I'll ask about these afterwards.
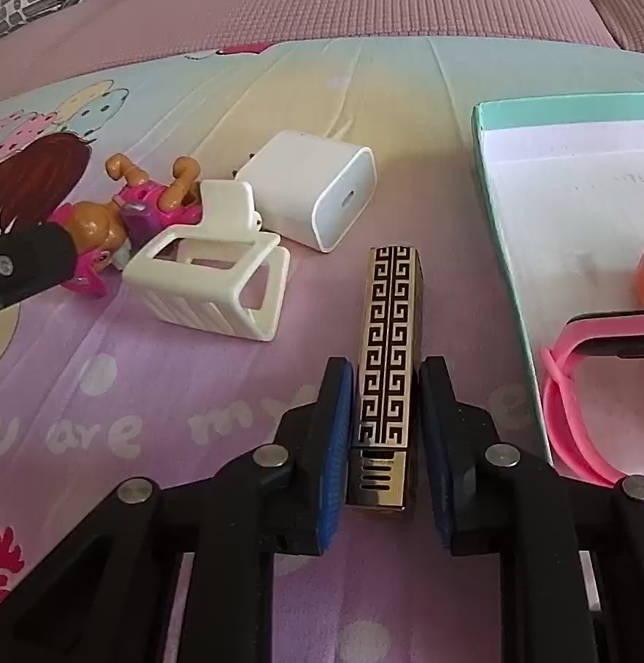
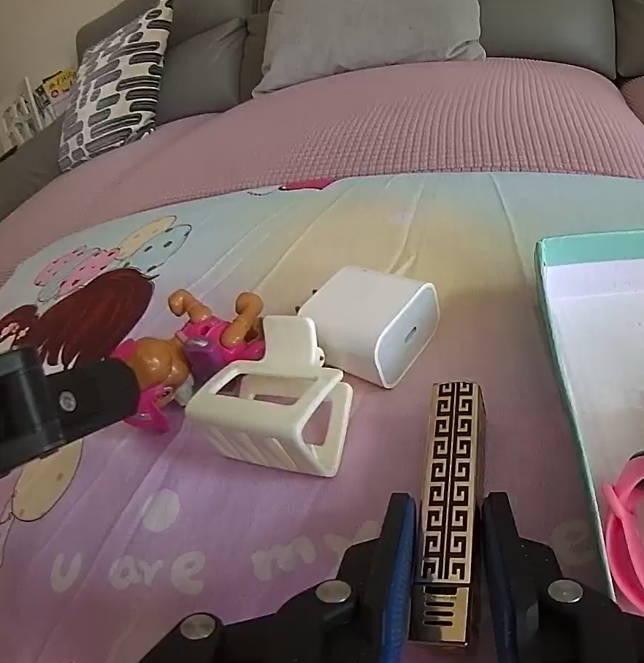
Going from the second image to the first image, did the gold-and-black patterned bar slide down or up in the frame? up
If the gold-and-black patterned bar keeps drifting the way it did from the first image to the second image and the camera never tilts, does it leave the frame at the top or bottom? bottom
